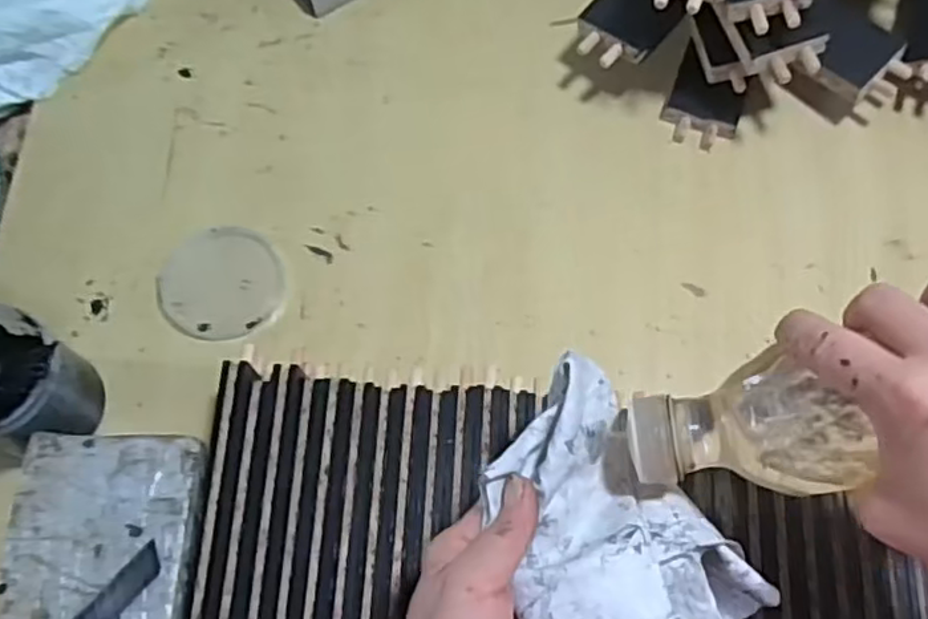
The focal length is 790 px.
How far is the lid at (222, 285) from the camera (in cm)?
55.1
